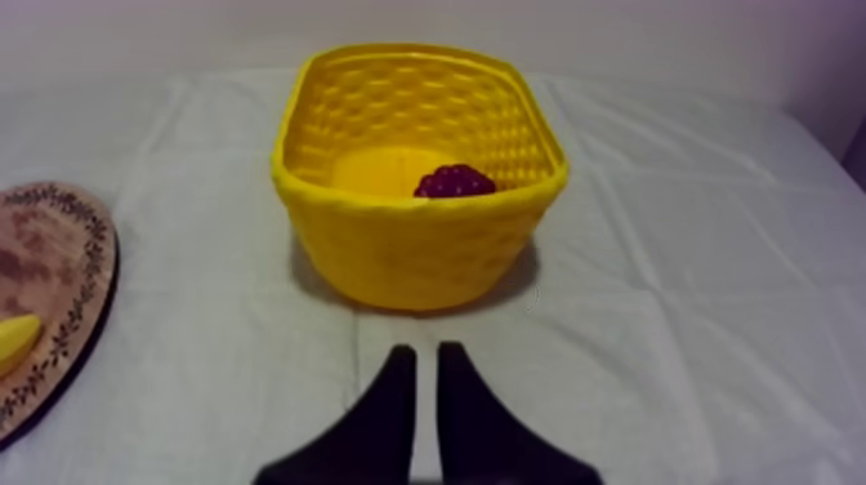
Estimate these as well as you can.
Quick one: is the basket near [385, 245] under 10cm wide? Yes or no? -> no
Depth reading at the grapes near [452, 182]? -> 36.7cm.
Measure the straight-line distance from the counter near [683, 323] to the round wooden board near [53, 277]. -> 50.4cm or so.
